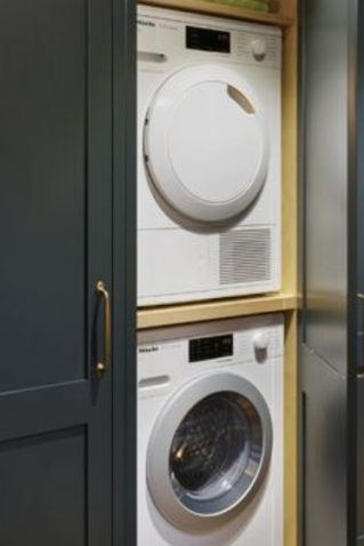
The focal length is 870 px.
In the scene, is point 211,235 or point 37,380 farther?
point 211,235

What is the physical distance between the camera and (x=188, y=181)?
251 centimetres

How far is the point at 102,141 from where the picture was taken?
2274 mm

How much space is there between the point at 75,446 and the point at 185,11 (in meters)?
1.26

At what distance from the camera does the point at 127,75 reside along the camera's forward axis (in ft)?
7.60

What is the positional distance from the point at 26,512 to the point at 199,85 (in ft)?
4.11

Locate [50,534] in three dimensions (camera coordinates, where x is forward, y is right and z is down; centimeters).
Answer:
(228, -33, 66)

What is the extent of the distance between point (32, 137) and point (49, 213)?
19 centimetres

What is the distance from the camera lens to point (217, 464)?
9.14ft

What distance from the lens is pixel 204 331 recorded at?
2.63m

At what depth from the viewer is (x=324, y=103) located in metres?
2.48

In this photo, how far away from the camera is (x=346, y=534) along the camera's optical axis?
2325 mm

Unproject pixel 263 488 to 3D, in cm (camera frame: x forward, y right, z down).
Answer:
(283, 26, 68)

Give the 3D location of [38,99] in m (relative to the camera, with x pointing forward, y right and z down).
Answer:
(2.16, -0.36, -0.43)

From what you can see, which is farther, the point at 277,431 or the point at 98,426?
the point at 277,431

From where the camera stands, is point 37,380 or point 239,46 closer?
point 37,380

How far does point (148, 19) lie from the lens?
2.42m

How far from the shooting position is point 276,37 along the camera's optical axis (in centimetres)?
277

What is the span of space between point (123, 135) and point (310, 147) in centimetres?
66

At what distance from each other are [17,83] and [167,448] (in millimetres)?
1098

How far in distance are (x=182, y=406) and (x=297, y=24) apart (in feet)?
4.13
